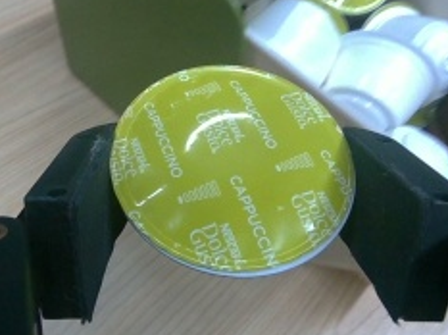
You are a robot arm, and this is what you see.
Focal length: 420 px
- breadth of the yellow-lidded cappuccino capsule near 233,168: 0.054 meters.
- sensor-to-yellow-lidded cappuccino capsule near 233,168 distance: 0.093 meters.
